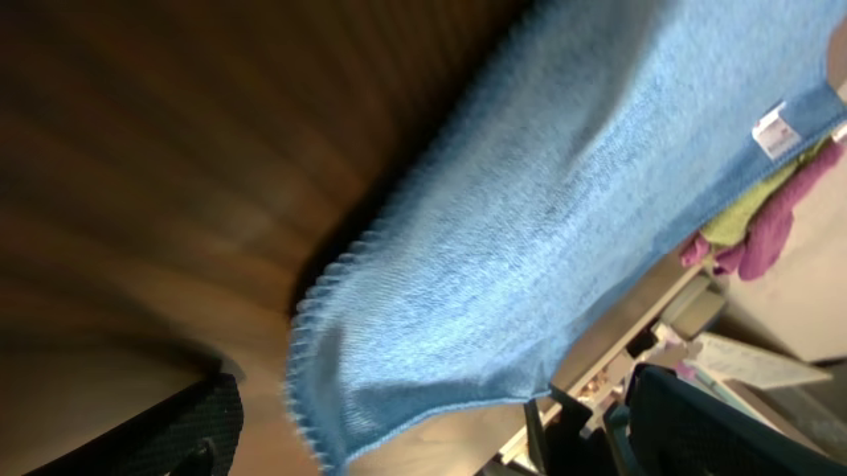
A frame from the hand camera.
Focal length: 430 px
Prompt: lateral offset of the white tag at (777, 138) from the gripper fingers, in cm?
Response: 24.2 cm to the right

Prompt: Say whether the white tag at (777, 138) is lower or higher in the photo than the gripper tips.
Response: higher

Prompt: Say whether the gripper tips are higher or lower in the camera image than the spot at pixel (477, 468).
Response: higher

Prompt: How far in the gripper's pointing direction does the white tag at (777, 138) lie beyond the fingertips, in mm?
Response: 224 mm

